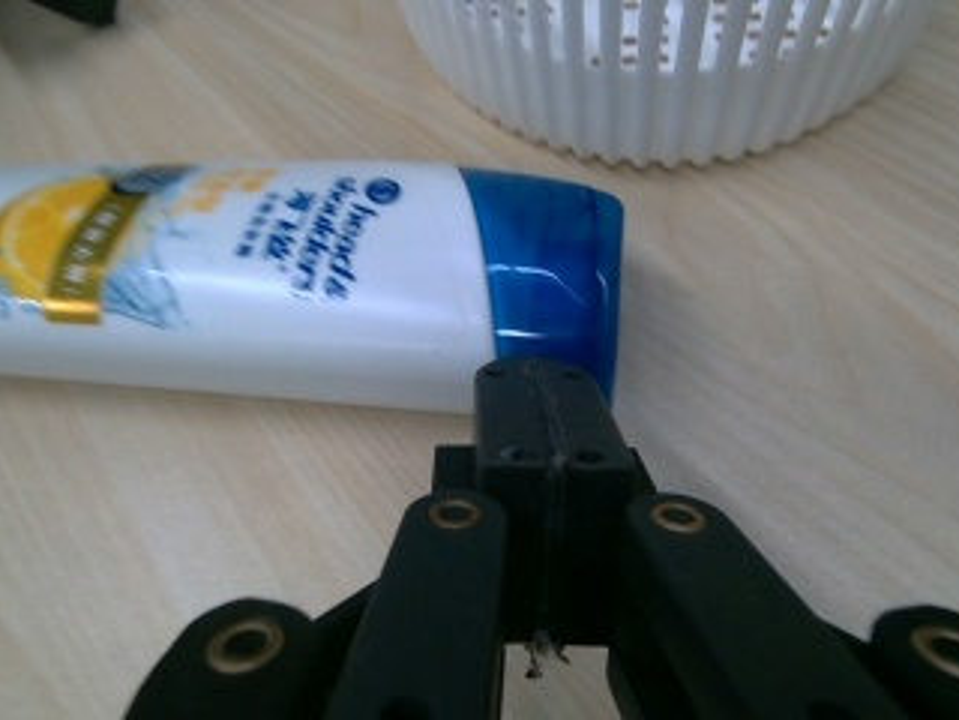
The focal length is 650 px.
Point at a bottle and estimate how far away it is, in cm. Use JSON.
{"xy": [307, 280], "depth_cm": 12.4}
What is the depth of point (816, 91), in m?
0.144
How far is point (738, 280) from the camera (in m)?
0.145
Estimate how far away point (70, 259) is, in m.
0.134
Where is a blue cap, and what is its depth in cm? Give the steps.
Position in the image: (549, 220)
Endpoints: (490, 279), (619, 285)
Size in pixels = sqrt((619 - 490)^2 + (285 - 279)^2) = 129 px
Physical size: about 2.3 cm
Depth = focal length * physical size / size in pixels = 650 * 2.3 / 129 = 11.6 cm
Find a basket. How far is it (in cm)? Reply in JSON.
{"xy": [639, 82], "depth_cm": 14.0}
